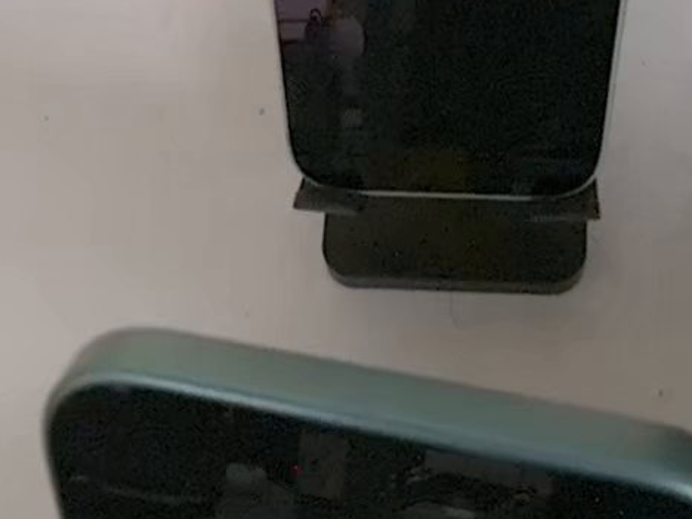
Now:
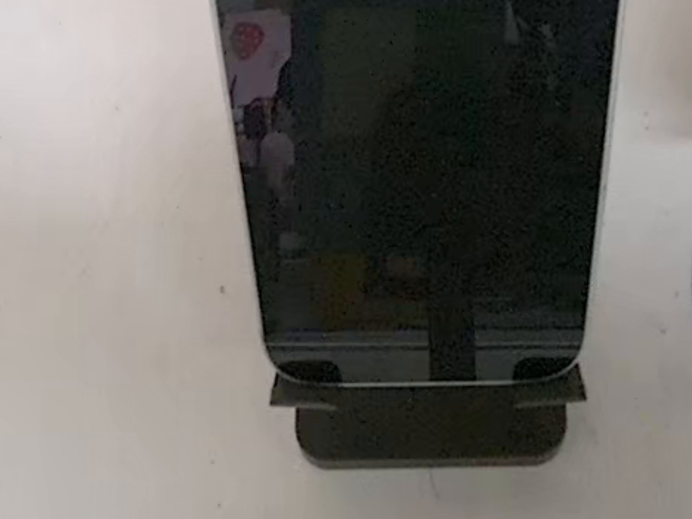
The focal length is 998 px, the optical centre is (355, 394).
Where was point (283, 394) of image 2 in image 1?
[309, 198]
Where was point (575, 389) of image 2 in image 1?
[592, 208]
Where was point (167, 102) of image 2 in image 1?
out of view
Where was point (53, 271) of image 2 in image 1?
[101, 86]
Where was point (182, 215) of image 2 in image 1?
[227, 37]
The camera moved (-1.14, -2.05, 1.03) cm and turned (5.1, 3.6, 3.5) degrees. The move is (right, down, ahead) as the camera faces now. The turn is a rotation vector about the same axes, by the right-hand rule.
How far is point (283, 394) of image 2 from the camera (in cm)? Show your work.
In image 1: (309, 198)
Lens distortion: small, but non-square pixels can throw off triangulation
Depth by eye ≈ 22.3 cm
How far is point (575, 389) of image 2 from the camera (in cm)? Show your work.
In image 1: (592, 208)
Lens distortion: small, but non-square pixels can throw off triangulation
Depth by eye ≈ 21.9 cm
